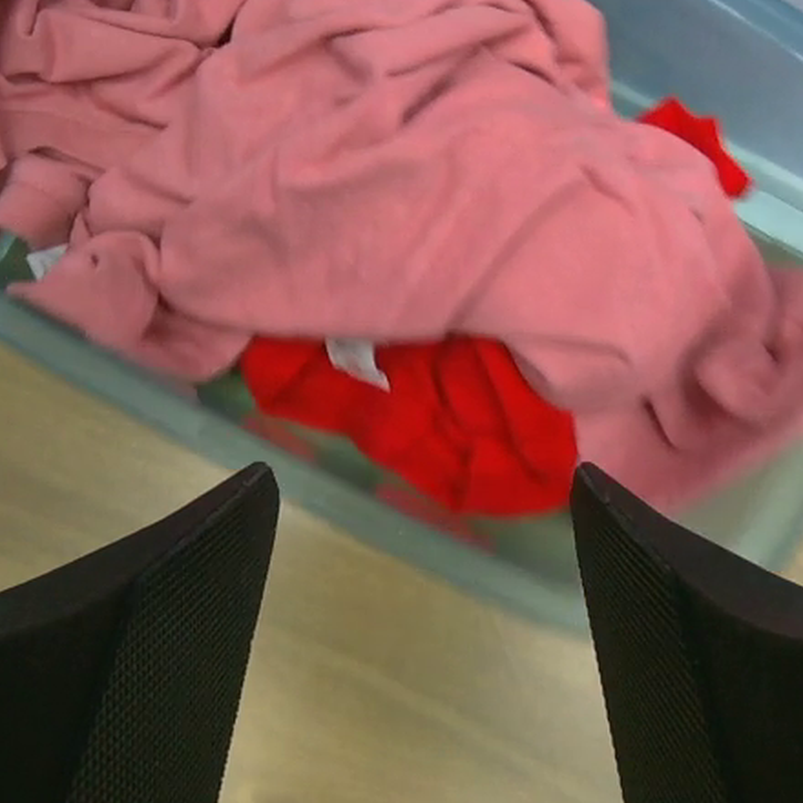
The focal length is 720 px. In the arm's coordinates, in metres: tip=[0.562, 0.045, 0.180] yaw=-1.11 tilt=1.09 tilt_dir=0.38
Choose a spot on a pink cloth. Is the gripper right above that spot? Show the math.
Pink cloth: at (272, 139)
Spot straight below the gripper: (392, 499)
Offset right in the picture: about -0.041 m
Offset up in the picture: about 0.118 m
Picture right, in the arm's axes = (cos(yaw), sin(yaw)) = (cos(-1.11), sin(-1.11)) = (0.445, -0.896)
Picture up, in the arm's axes = (-sin(yaw), cos(yaw)) = (0.896, 0.445)
Move = offset right * picture right + offset up * picture up = -0.041 * (0.445, -0.896) + 0.118 * (0.896, 0.445) = (0.087, 0.089) m
New position = tip + move = (0.562, 0.045) + (0.087, 0.089) = (0.649, 0.134) m
Distance to move = sqrt(0.087^2 + 0.089^2) = 0.124 m
Lined up (within 0.02 m)? 0.124 >= 0.02, so no
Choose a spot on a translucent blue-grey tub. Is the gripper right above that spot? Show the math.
Translucent blue-grey tub: at (703, 35)
Spot straight below the gripper: (392, 499)
Offset right in the picture: about 0.123 m
Offset up in the picture: about 0.185 m
Picture right, in the arm's axes = (cos(yaw), sin(yaw)) = (cos(-1.11), sin(-1.11)) = (0.445, -0.896)
Picture up, in the arm's axes = (-sin(yaw), cos(yaw)) = (0.896, 0.445)
Move = offset right * picture right + offset up * picture up = 0.123 * (0.445, -0.896) + 0.185 * (0.896, 0.445) = (0.220, -0.028) m
New position = tip + move = (0.562, 0.045) + (0.220, -0.028) = (0.782, 0.017) m
Distance to move = sqrt(0.220^2 + (-0.028)^2) = 0.222 m
Lined up (within 0.02 m)? 0.222 >= 0.02, so no
